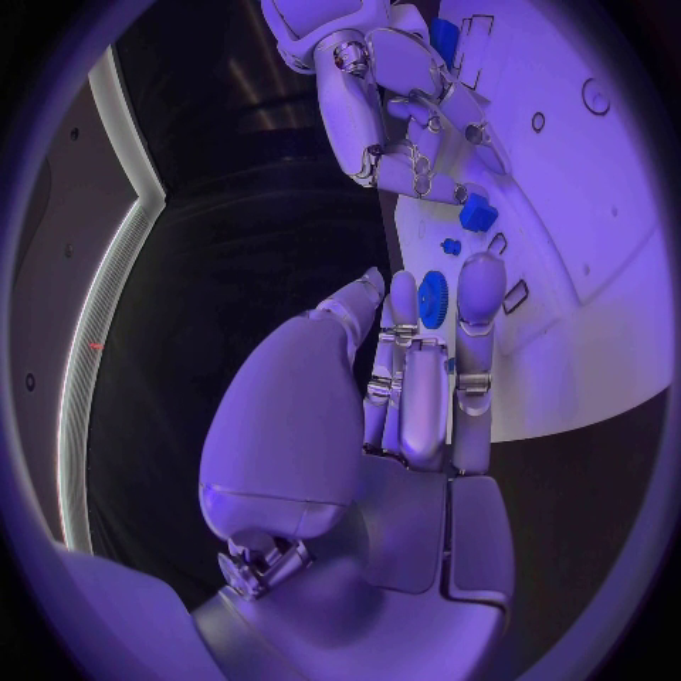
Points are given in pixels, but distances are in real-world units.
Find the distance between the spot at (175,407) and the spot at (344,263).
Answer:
about 73.2 centimeters
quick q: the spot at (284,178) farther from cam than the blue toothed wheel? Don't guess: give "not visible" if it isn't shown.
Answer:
yes
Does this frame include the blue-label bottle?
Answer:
no
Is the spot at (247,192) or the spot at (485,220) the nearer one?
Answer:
the spot at (485,220)
